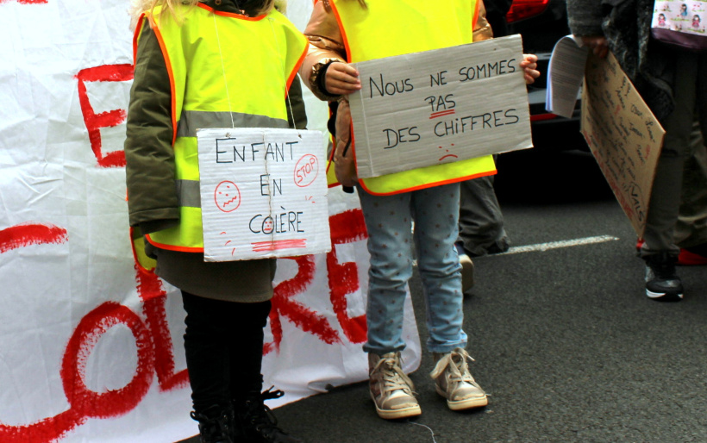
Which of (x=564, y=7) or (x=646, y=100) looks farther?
(x=564, y=7)

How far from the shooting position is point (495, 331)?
3.05m

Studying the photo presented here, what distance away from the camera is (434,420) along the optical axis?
2.34 metres

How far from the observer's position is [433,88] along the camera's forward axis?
7.30 ft

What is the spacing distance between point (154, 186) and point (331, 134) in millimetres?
732

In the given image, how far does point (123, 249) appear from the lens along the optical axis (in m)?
2.25

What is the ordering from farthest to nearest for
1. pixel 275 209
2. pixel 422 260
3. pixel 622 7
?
1. pixel 622 7
2. pixel 422 260
3. pixel 275 209

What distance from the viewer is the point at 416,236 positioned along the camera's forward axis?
2445 mm

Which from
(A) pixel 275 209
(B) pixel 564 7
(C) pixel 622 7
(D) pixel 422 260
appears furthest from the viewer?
(B) pixel 564 7

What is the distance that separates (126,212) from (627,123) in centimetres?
191

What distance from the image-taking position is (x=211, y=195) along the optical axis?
1850 mm

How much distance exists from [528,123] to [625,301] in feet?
4.39

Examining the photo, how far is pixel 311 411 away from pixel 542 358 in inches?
33.2

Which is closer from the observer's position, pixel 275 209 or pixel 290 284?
pixel 275 209

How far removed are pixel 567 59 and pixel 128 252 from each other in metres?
2.00

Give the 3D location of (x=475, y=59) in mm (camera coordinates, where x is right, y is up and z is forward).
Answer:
(342, 453, 2221)

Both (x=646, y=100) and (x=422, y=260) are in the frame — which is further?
(x=646, y=100)

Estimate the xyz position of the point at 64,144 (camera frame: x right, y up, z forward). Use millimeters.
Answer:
(-787, 210, 2154)

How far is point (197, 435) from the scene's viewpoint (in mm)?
2330

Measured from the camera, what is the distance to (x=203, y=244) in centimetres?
185

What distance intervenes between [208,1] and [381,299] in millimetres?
1005

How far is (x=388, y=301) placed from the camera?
240 cm

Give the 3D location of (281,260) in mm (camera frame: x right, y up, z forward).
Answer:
(-232, -127, 2557)
